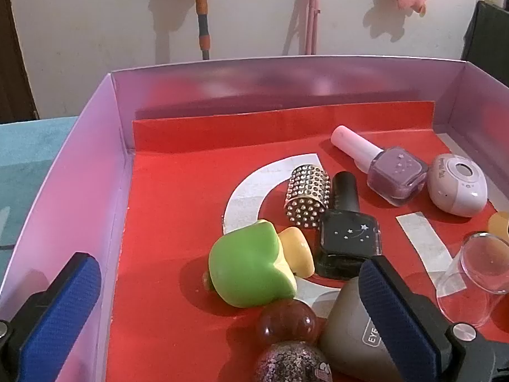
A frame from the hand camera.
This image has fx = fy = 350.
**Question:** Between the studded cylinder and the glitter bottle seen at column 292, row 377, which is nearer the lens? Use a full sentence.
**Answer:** Of the glitter bottle seen at column 292, row 377 and the studded cylinder, the shallower in depth is the glitter bottle.

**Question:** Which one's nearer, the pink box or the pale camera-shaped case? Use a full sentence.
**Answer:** Of the pink box and the pale camera-shaped case, the lower depth value goes to the pink box.

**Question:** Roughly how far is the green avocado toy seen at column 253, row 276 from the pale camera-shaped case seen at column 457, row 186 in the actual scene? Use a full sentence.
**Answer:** distance from the green avocado toy to the pale camera-shaped case is roughly 14.6 cm

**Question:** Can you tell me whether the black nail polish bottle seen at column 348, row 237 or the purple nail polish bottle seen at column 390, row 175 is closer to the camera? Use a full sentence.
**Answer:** Of the black nail polish bottle seen at column 348, row 237 and the purple nail polish bottle seen at column 390, row 175, the one in front from the camera's view is the black nail polish bottle.

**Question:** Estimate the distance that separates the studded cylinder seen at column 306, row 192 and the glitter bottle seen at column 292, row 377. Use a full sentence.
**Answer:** The distance separating the studded cylinder and the glitter bottle seen at column 292, row 377 is roughly 10.9 cm.

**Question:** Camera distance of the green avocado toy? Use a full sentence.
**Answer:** The depth of the green avocado toy is 14.0 cm.

